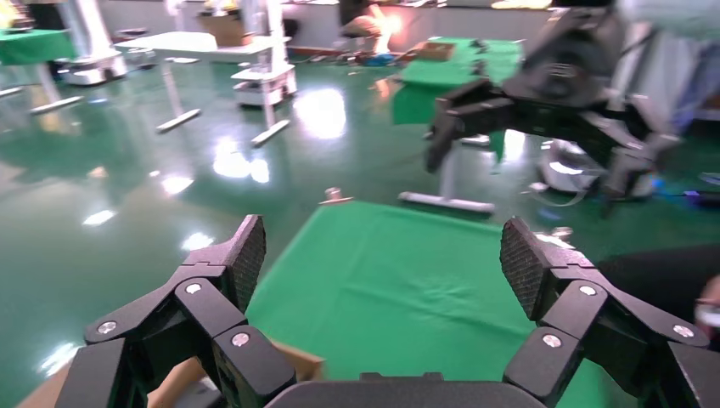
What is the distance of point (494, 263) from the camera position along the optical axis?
0.860 m
